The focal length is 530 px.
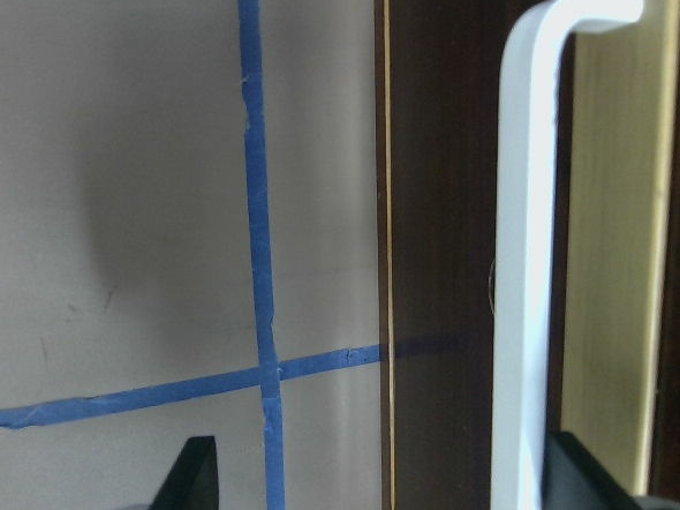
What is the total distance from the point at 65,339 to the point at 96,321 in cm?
1.5

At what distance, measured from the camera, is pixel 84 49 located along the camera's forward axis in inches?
8.94

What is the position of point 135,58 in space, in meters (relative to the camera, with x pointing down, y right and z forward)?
(-0.087, -0.090, 0.235)

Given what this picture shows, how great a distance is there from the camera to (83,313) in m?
0.242

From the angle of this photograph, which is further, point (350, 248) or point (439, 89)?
point (350, 248)

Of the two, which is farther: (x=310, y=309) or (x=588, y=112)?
(x=310, y=309)

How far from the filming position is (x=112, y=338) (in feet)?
0.812

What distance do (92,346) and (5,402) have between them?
0.043m

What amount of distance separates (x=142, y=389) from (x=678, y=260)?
226mm

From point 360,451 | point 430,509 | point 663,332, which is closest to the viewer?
point 663,332

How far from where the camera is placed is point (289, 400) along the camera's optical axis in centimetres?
28.5

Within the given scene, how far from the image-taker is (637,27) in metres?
0.126

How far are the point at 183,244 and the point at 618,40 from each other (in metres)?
0.194

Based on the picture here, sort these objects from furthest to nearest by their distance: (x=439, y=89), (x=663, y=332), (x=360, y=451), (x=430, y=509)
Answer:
(x=360, y=451), (x=430, y=509), (x=439, y=89), (x=663, y=332)

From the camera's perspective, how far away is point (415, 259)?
0.251 m

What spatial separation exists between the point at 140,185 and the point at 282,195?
67mm

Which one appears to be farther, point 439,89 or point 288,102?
point 288,102

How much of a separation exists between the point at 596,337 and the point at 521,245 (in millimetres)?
38

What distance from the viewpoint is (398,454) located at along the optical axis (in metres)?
0.290

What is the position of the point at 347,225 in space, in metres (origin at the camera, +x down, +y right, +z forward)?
(-0.016, 0.004, 0.283)

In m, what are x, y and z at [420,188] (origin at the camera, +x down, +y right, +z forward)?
(-0.030, 0.036, 0.241)

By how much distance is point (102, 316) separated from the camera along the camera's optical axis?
0.802 feet

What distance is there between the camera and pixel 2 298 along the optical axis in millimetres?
229
